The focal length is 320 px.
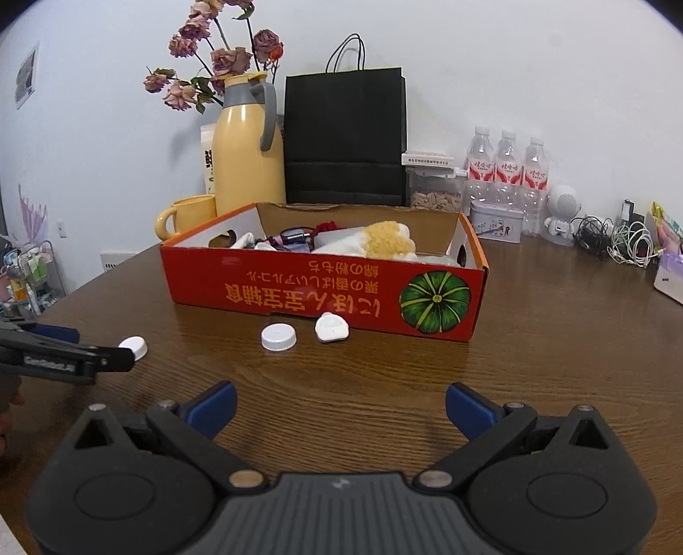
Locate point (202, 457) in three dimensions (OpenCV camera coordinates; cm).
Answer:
(-3.1, 3.9, 5.8)

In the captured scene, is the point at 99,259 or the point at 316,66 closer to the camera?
the point at 316,66

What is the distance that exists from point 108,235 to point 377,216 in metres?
1.164

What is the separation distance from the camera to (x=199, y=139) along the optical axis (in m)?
0.804

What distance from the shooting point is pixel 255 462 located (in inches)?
6.28

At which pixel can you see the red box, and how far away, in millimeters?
[299,295], 288 millimeters

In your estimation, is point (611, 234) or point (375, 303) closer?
point (375, 303)

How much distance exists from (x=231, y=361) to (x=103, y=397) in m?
0.119

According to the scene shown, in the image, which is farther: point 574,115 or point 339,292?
point 574,115

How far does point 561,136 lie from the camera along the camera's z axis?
556mm

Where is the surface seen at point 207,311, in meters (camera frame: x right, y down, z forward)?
(-0.143, 0.035, 0.323)

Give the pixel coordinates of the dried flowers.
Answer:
(212,61)

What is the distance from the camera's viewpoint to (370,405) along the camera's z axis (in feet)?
0.668

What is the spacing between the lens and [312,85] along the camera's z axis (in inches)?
23.11

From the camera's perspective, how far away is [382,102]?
1.819 feet

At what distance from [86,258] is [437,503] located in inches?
65.02

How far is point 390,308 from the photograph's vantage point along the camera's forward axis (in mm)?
270

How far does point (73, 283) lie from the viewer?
4.168 ft

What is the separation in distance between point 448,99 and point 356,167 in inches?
10.69
